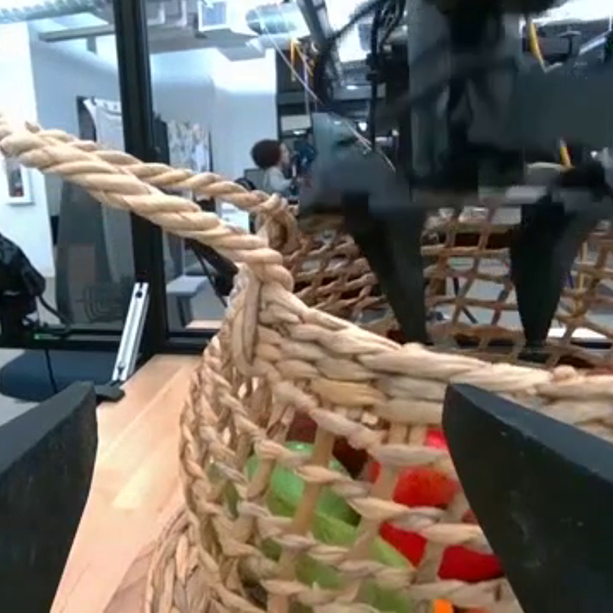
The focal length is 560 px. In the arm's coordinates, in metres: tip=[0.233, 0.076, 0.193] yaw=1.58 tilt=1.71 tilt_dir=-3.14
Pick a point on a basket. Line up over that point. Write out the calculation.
Basket: at (368, 391)
Where the gripper would land: below the image
Offset right in the image ~ 0.028 m
Offset up in the image ~ 0.043 m
Image right, in the arm's axes = (cos(yaw), sin(yaw)) = (cos(1.58), sin(1.58)) = (-0.009, 1.000)
Image up, in the arm's axes = (-sin(yaw), cos(yaw)) = (-1.000, -0.009)
Move = offset right * image right + offset up * image up = 0.028 * (-0.009, 1.000) + 0.043 * (-1.000, -0.009) = (-0.043, 0.028) m
Goal = tip + move = (0.233, 0.076) + (-0.043, 0.028) = (0.190, 0.104) m
Length of the move = sqrt((-0.043)**2 + 0.028**2) = 0.051 m
Lined up already (within 0.02 m)? 0.051 >= 0.02, so no
